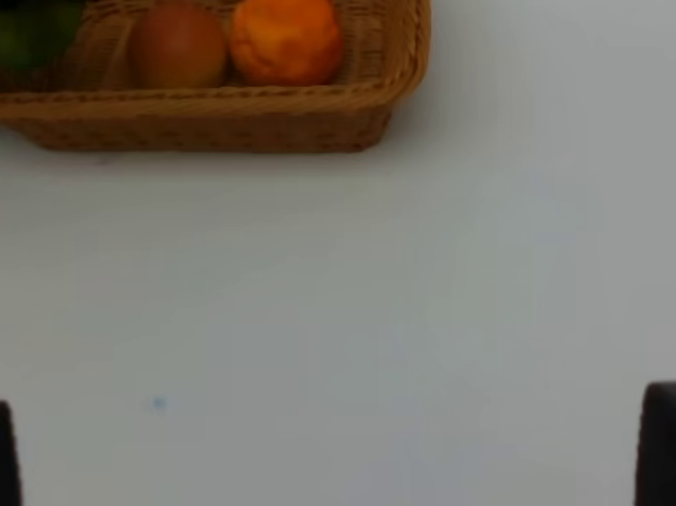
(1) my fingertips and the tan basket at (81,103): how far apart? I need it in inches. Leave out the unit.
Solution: 16.4
